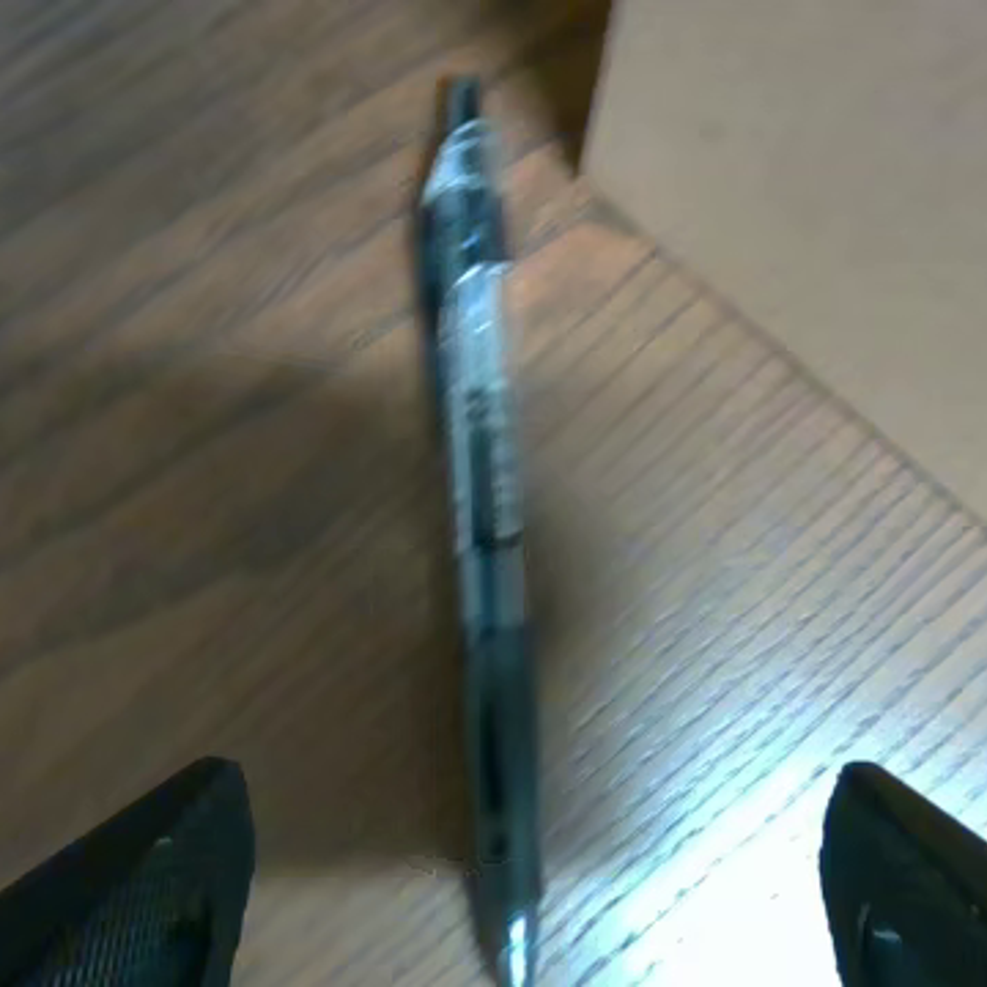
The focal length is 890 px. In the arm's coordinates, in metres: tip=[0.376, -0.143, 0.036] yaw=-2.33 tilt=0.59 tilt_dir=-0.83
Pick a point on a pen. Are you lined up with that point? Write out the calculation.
Pen: pixel (459, 204)
Where the gripper would land: (511, 753)
Error right in the picture ≈ -0.009 m
Error up in the picture ≈ 0.084 m
Picture right, in the arm's axes = (cos(yaw), sin(yaw)) = (cos(-2.33), sin(-2.33)) = (-0.688, -0.725)
Picture up, in the arm's axes = (-sin(yaw), cos(yaw)) = (0.725, -0.688)
Move = error right × picture right + error up × picture up = -0.009 × (-0.688, -0.725) + 0.084 × (0.725, -0.688) = (0.067, -0.051) m
Goal = tip + move = (0.376, -0.143) + (0.067, -0.051) = (0.443, -0.194) m
Length of the move = √(0.067² + (-0.051)²) = 0.084 m
Lined up (within 0.02 m)? 0.084 ≥ 0.02, so no
